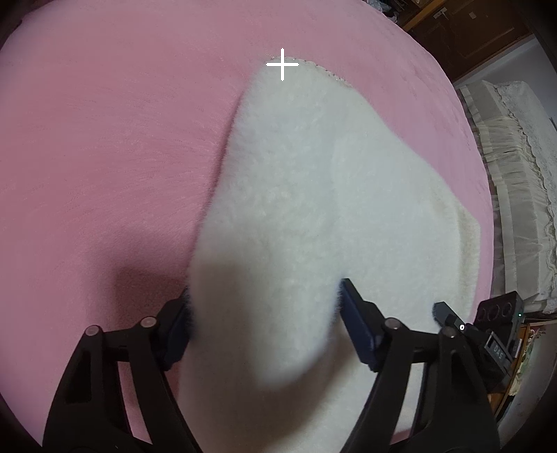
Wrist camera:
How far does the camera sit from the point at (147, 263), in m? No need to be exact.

0.09

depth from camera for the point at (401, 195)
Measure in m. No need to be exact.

0.15

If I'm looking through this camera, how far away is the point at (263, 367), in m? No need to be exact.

0.08

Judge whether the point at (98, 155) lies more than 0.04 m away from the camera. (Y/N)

Y

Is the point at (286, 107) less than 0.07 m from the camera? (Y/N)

N

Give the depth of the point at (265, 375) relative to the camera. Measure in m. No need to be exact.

0.08

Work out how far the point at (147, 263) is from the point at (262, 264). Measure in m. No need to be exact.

0.06

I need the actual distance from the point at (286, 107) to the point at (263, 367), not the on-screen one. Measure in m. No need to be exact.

0.14

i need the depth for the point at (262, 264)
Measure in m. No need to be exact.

0.09

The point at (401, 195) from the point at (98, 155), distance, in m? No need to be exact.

0.22

